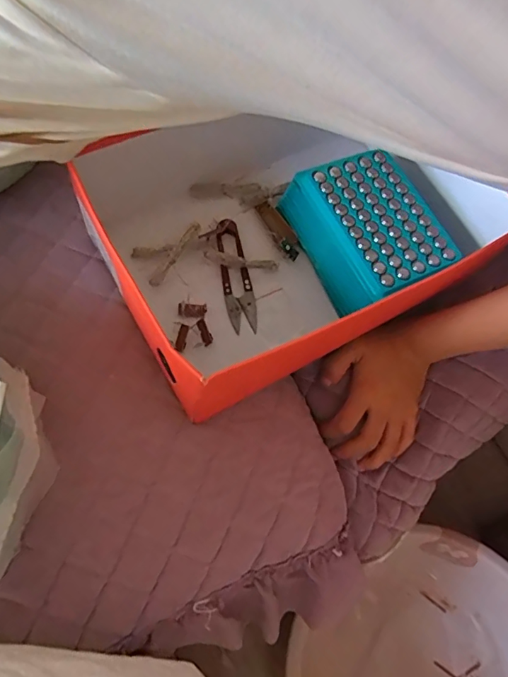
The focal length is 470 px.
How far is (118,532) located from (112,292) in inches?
7.12

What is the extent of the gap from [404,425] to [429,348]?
74 millimetres

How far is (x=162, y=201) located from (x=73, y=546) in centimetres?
27.9

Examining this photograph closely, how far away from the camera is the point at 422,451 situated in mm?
446

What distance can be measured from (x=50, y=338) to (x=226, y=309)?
13.5 cm

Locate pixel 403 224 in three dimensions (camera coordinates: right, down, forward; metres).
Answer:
(0.122, -0.093, 0.385)

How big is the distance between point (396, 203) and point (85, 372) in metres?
0.279

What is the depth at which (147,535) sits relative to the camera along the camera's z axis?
308 millimetres

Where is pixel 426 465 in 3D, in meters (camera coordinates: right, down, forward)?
(0.162, 0.119, 0.444)

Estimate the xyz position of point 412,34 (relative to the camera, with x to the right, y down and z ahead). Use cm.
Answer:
(6.4, -12.3, 19.1)

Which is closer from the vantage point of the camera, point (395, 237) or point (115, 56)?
point (115, 56)

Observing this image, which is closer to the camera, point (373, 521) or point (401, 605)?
point (373, 521)

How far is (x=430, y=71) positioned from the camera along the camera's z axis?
0.678ft

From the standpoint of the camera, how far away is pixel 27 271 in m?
0.380

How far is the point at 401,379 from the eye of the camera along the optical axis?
41.5cm

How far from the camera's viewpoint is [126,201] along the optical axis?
40.2 cm

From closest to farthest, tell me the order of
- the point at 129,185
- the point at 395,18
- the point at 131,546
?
the point at 395,18 → the point at 131,546 → the point at 129,185

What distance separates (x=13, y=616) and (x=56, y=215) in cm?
29.8

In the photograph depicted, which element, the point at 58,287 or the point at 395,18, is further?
the point at 58,287

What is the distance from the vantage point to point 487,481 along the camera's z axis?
30.51 inches

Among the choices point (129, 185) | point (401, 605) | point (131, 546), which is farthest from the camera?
point (401, 605)

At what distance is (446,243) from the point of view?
0.381 metres

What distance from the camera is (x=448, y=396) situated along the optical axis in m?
0.446
